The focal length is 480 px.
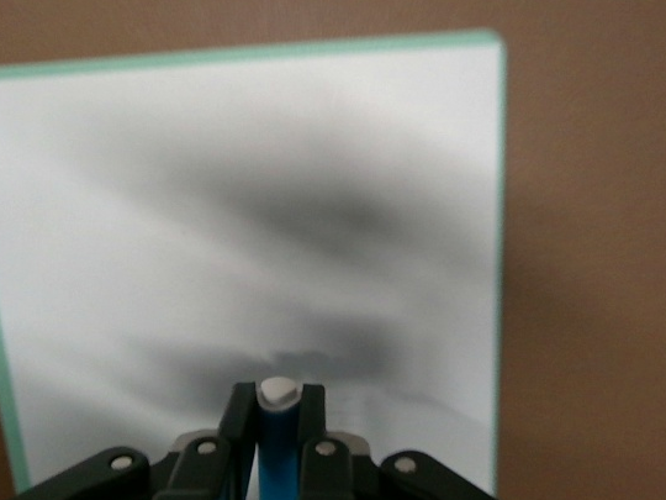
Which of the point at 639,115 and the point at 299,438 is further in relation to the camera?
the point at 639,115

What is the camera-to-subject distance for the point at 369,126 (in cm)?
18.2

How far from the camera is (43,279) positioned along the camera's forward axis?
0.648 ft

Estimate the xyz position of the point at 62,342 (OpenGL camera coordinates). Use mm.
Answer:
(-118, -41, -203)

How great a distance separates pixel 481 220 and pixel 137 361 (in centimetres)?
15.6

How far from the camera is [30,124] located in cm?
18.4

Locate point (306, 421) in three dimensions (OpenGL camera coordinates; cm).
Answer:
(-0.8, -4.8, -13.4)

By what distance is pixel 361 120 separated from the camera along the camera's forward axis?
0.18 meters

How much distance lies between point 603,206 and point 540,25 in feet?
0.24

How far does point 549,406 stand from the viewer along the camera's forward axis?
20.7 centimetres

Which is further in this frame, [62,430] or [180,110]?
[62,430]

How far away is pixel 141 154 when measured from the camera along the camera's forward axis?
0.609 ft

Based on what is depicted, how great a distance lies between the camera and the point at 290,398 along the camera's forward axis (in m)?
0.15

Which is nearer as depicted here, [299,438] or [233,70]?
[299,438]

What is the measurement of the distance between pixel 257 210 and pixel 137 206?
0.05 meters

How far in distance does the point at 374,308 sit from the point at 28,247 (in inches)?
5.79

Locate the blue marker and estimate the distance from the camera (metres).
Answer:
[273,457], 0.148 metres

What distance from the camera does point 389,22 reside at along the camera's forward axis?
17.5 centimetres
